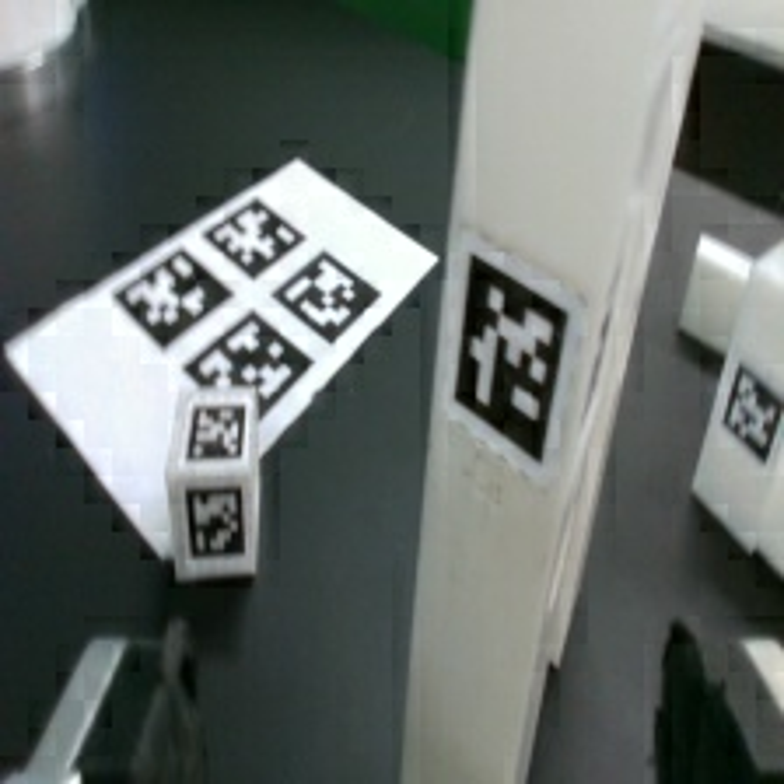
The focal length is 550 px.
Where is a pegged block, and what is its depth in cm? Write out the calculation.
Position in the image: (215, 481)
Edges: (169, 484), (257, 484)
Size in pixels = 257 − 169 = 88 px
Real size ≈ 3.1 cm
Distance = focal length × real size ÷ size in pixels = 550 × 3.1 ÷ 88 = 19.4 cm
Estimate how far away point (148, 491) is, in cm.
23.7
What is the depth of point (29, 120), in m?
0.424
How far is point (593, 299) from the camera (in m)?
0.097
